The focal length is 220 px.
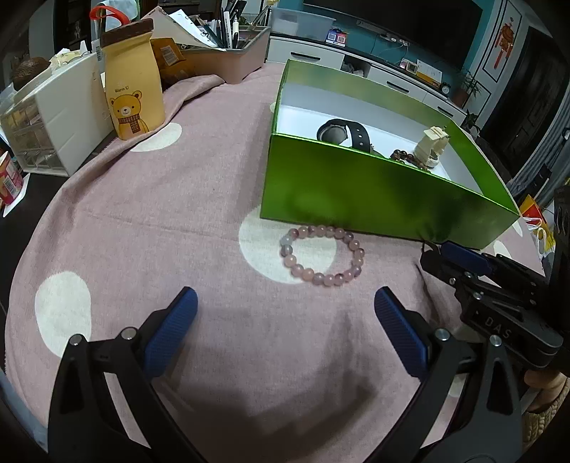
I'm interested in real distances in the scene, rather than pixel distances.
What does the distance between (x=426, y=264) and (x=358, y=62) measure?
6.414 ft

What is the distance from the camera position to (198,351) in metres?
0.104

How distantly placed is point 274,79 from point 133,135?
0.913ft

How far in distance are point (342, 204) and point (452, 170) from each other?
0.254 meters

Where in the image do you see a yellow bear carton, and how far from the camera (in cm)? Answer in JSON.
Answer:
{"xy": [131, 78], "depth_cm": 14.4}

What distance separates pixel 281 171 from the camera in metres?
0.125

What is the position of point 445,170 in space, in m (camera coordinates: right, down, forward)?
(0.255, -0.089, 0.272)

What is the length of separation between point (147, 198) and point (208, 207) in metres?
0.056

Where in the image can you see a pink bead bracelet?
[322, 255]

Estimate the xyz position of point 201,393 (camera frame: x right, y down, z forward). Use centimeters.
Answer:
(-4.7, 9.5, 9.0)

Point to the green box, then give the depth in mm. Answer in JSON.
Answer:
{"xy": [374, 192], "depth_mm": 133}

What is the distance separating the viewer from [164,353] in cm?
6.7

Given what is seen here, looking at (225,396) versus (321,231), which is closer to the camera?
(225,396)

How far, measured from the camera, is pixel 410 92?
144.4 cm

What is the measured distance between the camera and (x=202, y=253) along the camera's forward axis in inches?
5.51

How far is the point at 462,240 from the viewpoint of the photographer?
176mm

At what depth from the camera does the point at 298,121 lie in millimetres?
255

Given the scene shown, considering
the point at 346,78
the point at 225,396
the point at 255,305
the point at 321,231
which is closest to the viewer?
the point at 225,396

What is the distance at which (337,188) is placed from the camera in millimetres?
132

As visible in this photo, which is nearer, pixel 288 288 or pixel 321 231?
pixel 288 288
